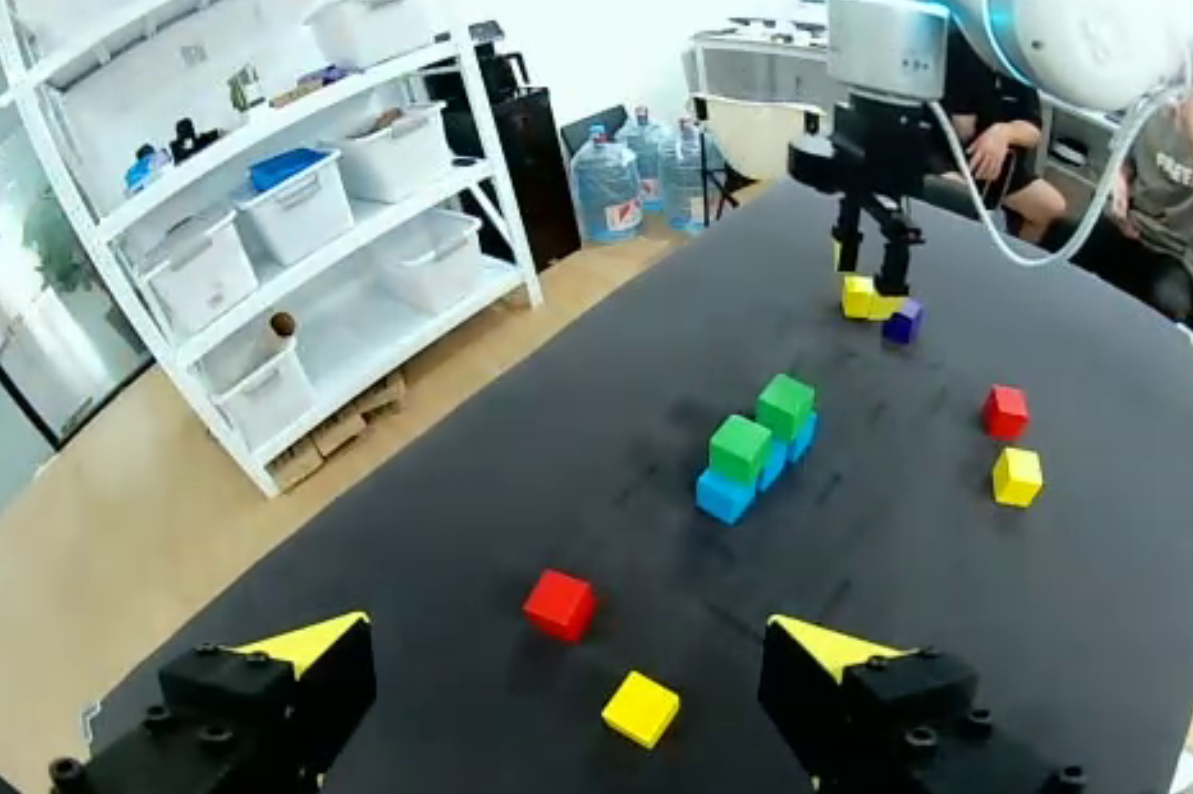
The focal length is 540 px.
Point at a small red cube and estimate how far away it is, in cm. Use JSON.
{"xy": [559, 605], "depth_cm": 30.4}
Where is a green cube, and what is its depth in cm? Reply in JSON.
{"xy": [741, 441], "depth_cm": 32.4}
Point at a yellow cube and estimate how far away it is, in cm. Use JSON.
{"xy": [638, 710], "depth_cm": 25.1}
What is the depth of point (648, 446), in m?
0.413
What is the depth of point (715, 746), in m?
0.253
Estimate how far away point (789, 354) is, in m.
0.452
